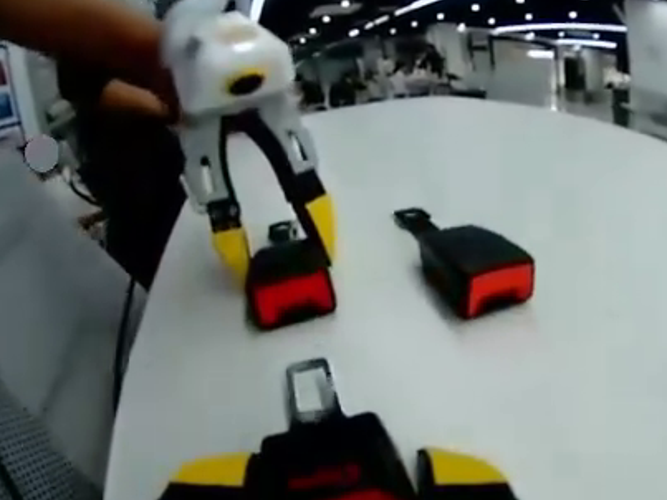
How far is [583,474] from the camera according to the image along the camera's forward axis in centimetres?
8.7

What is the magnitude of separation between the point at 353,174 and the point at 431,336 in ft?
1.083

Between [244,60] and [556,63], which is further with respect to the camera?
[556,63]

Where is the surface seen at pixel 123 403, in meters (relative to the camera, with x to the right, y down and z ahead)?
(-0.123, 0.085, 0.162)

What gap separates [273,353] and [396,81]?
6067mm

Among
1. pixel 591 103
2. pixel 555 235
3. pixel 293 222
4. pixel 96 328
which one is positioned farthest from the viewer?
pixel 591 103

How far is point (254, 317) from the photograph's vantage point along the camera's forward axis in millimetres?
213

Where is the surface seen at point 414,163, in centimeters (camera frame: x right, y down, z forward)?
(11.4, -12.6, 47.9)

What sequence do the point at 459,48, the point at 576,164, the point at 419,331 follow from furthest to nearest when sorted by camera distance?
the point at 459,48
the point at 576,164
the point at 419,331

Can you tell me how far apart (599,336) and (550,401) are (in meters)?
0.059

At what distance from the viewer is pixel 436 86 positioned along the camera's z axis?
17.045 ft

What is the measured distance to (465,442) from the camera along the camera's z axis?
11.5cm

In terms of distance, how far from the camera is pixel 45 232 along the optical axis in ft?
0.649

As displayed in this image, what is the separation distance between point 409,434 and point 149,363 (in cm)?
16.3

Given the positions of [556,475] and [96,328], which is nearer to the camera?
[556,475]

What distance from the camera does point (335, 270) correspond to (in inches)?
9.84

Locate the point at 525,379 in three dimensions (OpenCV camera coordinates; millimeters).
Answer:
(90, 57, 136)

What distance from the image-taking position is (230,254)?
0.758ft

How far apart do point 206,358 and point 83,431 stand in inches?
3.49

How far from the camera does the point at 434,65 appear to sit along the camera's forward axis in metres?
5.208

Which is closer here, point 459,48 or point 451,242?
point 451,242

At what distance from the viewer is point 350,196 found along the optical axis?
0.388 m

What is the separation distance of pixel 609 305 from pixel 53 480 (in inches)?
12.81
